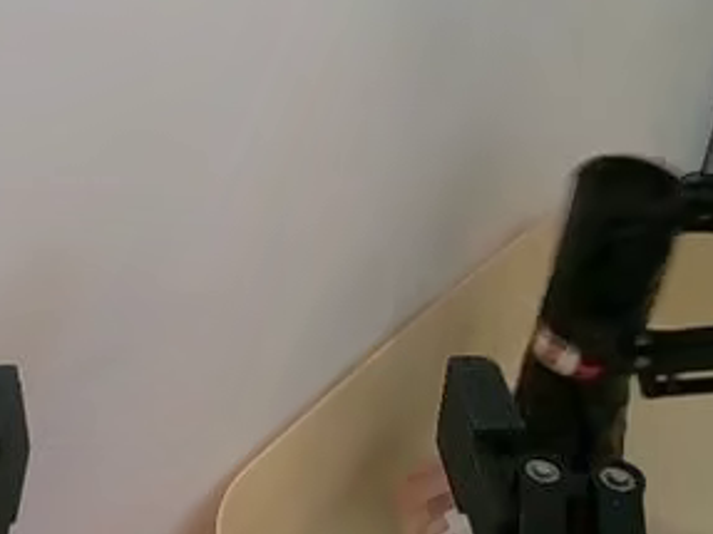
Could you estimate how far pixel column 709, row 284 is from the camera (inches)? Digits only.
22.1
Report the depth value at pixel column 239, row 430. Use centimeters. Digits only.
34.5
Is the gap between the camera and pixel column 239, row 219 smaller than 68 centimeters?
Yes.
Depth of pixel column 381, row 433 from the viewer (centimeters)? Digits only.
42.0
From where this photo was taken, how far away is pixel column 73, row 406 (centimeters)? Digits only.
26.3
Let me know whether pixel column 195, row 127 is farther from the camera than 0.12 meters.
Yes.
